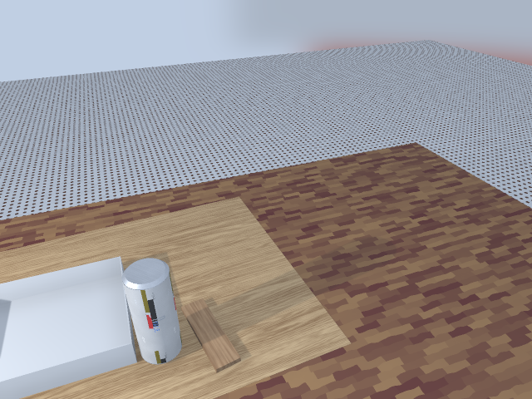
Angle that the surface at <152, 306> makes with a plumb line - 0°
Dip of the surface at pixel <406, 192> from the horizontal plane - 0°
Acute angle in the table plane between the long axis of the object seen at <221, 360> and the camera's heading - 30°
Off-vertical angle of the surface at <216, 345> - 90°
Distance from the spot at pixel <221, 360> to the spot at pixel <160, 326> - 92 millimetres
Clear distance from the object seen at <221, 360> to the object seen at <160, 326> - 20 millimetres
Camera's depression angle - 31°
